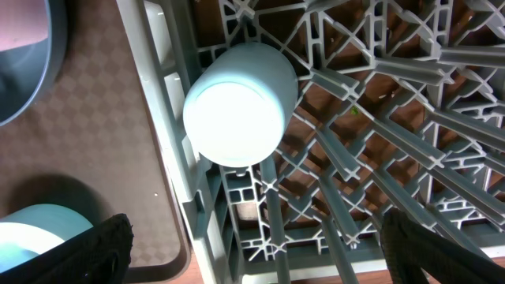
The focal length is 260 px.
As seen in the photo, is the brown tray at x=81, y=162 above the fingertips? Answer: Yes.
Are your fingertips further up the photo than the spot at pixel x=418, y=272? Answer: Yes.
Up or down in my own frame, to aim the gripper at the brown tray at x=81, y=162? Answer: It's down.
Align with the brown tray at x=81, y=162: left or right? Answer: My answer: left.
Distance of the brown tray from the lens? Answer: I'd estimate 26.1 centimeters.
